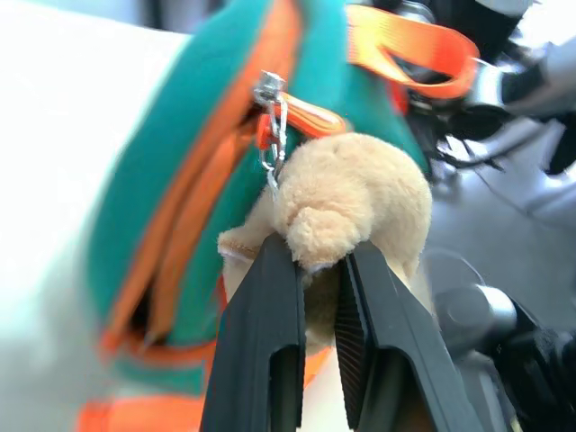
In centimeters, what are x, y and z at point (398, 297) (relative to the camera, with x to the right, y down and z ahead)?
(2.1, 1.5, 6.8)

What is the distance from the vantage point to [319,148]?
3.56 inches

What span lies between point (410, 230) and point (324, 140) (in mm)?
33

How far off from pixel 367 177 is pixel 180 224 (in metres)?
0.057

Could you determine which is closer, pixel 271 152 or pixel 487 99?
pixel 271 152

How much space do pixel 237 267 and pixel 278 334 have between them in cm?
3.2

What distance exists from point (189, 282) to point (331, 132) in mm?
65

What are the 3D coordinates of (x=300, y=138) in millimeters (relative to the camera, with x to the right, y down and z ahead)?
(3, -23, 103)

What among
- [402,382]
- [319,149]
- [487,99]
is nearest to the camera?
[402,382]

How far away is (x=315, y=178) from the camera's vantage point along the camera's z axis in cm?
8.3

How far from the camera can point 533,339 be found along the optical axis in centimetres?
36.8

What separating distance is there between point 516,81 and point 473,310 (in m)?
0.245

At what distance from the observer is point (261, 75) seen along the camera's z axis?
0.104 meters

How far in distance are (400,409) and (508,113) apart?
367 millimetres

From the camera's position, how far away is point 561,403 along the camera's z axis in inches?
12.69

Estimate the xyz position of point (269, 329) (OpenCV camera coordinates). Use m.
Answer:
(-0.003, 0.020, 0.062)

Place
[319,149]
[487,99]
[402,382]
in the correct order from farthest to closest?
[487,99] > [319,149] > [402,382]

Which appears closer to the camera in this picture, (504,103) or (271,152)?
(271,152)

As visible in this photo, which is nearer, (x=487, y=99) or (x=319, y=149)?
(x=319, y=149)

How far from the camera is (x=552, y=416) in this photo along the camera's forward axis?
325mm

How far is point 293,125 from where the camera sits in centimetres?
10.1

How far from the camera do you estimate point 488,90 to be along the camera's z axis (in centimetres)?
33.3

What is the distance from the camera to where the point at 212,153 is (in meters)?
0.102
